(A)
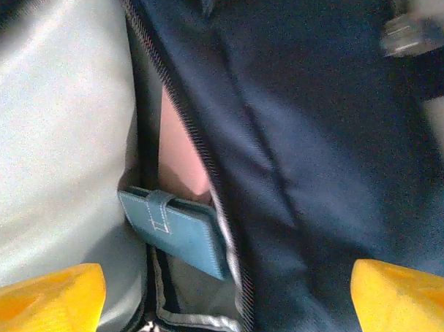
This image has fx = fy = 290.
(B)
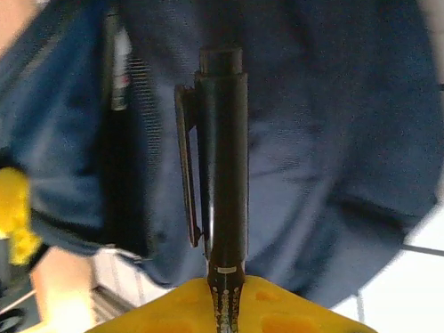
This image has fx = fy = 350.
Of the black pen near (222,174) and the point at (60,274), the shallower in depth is the black pen near (222,174).
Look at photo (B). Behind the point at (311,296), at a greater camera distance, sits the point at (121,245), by 6.7 centimetres.
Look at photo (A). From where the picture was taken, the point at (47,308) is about 6.5 centimetres away.
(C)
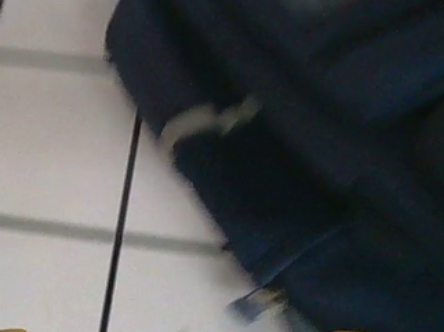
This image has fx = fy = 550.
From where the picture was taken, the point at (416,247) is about 22.4 centimetres away.
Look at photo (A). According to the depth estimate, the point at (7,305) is 6.9 centimetres from the camera.
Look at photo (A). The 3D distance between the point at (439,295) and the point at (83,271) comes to 9.3 centimetres.
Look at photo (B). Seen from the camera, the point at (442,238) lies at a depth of 21.4 centimetres.
